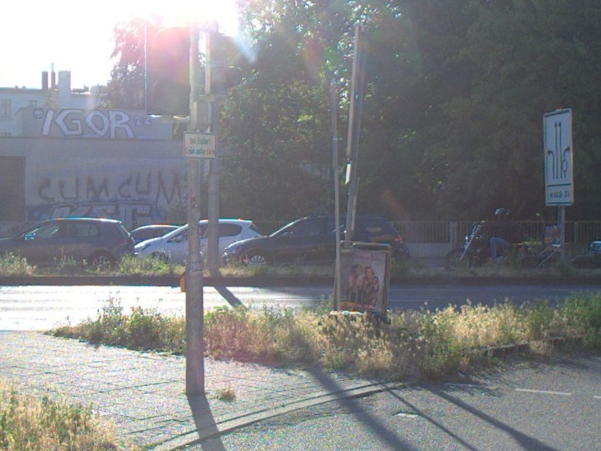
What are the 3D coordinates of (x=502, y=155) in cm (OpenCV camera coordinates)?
(763, -255, 4118)

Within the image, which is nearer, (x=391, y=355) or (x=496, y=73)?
(x=391, y=355)

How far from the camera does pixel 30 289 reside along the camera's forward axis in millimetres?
20852

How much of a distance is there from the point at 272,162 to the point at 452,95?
10157 millimetres

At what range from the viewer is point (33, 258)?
2571cm

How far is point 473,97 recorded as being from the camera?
41.8 meters

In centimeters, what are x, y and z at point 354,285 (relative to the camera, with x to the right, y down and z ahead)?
(68, 74, 1396)

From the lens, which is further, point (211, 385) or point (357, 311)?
point (357, 311)

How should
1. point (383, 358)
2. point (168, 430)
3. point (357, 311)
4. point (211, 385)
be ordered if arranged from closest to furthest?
point (168, 430) < point (211, 385) < point (383, 358) < point (357, 311)

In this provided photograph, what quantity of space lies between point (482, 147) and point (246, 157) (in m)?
9.00

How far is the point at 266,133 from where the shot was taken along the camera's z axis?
39996 mm

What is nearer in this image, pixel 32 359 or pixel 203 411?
pixel 203 411

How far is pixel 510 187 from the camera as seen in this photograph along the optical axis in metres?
40.7

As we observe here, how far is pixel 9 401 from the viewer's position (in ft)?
25.3

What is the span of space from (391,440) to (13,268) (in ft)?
55.2

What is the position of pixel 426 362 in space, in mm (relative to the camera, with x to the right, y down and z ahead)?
(1245, 1298, 10779)

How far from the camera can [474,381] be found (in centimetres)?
1061

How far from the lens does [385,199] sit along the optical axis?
48999 millimetres

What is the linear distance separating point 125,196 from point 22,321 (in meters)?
34.7

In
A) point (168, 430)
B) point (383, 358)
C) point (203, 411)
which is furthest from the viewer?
point (383, 358)

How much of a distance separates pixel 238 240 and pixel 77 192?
21.6 m

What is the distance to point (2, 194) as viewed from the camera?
52.6m

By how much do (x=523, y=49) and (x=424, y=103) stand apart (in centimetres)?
987
